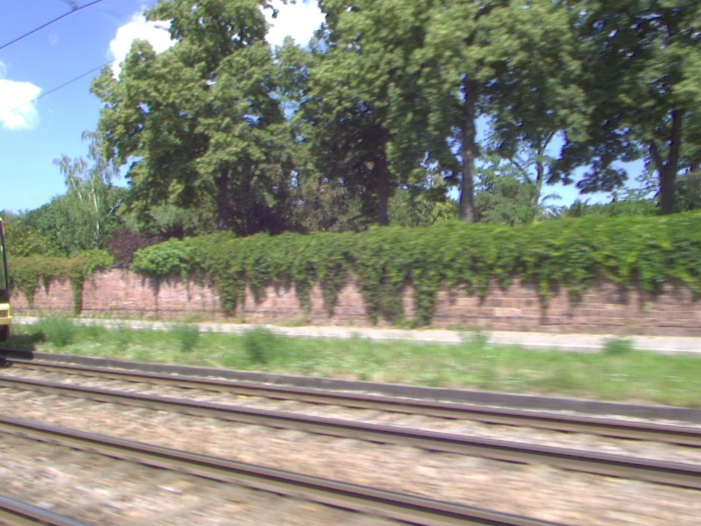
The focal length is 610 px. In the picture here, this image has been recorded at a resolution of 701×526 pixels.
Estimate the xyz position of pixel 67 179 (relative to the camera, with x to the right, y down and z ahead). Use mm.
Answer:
(-23101, -6550, 49829)

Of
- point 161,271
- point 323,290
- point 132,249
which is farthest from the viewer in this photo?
point 132,249

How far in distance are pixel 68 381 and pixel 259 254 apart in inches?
390

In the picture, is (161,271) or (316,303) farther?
(161,271)

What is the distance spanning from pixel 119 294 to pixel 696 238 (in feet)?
66.0

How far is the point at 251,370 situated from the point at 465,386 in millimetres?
3774

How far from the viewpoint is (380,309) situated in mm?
17799

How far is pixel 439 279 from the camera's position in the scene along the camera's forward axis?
16721 mm

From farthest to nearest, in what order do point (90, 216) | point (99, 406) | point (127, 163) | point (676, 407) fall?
point (90, 216) > point (127, 163) > point (99, 406) > point (676, 407)

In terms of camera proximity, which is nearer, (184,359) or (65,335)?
(184,359)

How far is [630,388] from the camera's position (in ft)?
24.2

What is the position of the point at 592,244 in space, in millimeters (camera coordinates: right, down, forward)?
(5762, -424, 14454)

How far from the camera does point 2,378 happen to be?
32.3ft

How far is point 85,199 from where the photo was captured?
49804mm

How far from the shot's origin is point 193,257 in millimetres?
21401

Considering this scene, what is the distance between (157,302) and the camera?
75.3 ft

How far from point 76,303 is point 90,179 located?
2917 cm

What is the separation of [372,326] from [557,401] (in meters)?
10.6

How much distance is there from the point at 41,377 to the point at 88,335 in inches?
185

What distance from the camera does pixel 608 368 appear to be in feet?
25.8

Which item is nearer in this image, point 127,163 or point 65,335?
point 65,335

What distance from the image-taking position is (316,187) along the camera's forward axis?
124 ft

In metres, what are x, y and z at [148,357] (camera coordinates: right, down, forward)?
(-3.90, 1.76, 11.62)
